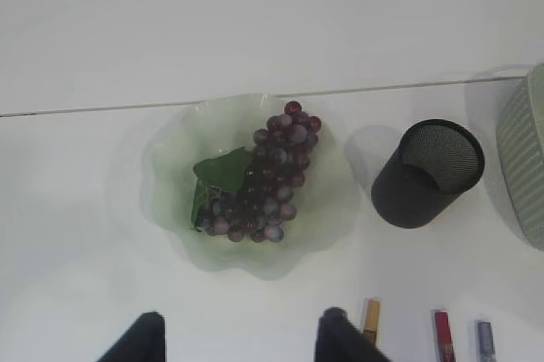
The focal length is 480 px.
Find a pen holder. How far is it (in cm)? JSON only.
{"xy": [427, 173], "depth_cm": 57.2}
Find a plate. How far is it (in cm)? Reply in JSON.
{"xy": [162, 184], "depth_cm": 52.1}
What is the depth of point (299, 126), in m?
0.491
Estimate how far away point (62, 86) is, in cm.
62.0
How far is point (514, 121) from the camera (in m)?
0.542
